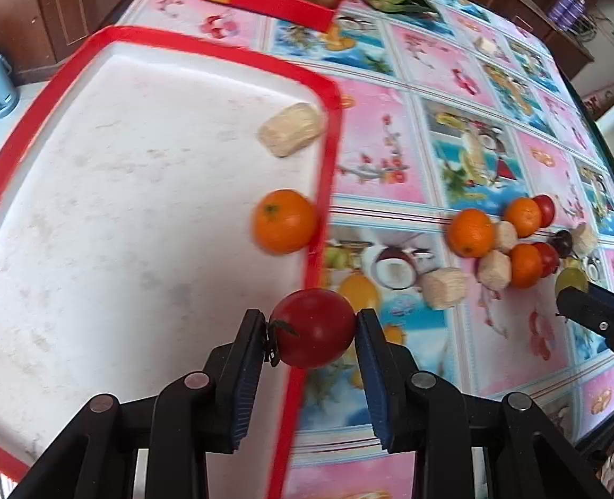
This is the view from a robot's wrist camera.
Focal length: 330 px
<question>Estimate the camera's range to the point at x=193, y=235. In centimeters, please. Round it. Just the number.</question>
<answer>18</answer>
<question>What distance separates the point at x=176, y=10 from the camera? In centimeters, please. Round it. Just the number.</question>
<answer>25</answer>
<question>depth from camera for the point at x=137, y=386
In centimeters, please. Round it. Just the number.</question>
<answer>14</answer>
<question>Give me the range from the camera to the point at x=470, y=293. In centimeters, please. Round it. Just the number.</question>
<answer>22</answer>
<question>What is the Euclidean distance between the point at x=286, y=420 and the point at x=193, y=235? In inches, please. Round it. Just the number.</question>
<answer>4</answer>
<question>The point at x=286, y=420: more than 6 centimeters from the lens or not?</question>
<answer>Yep</answer>
